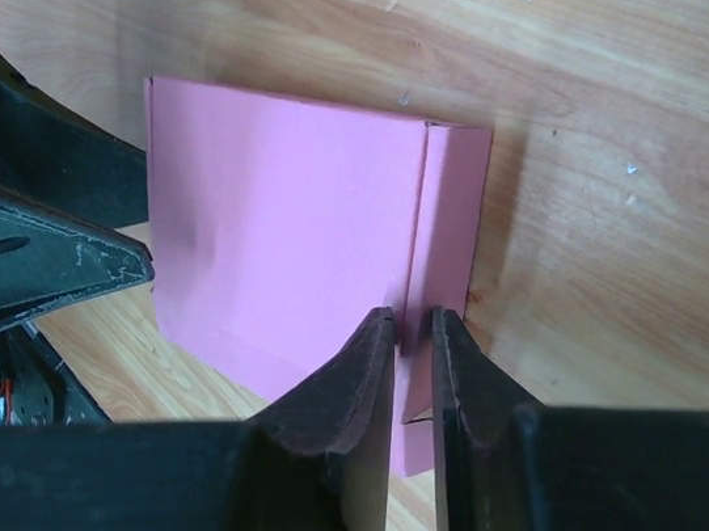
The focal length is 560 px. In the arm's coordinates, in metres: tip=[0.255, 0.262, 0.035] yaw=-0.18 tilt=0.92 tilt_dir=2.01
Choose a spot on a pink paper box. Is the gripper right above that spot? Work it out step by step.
Pink paper box: pixel (315, 196)
Spot straight below the gripper: (444, 303)
Error right in the picture ≈ -0.024 m
Error up in the picture ≈ 0.033 m
Picture right, in the arm's axes = (cos(yaw), sin(yaw)) = (cos(-0.18), sin(-0.18)) = (0.984, -0.179)
Picture up, in the arm's axes = (-sin(yaw), cos(yaw)) = (0.179, 0.984)
Move = error right · picture right + error up · picture up = -0.024 · (0.984, -0.179) + 0.033 · (0.179, 0.984) = (-0.018, 0.037) m
Goal = tip + move = (0.255, 0.262) + (-0.018, 0.037) = (0.237, 0.299) m
Distance to move = √((-0.018)² + 0.037²) = 0.041 m
Lined up (within 0.02 m)? 0.041 ≥ 0.02, so no
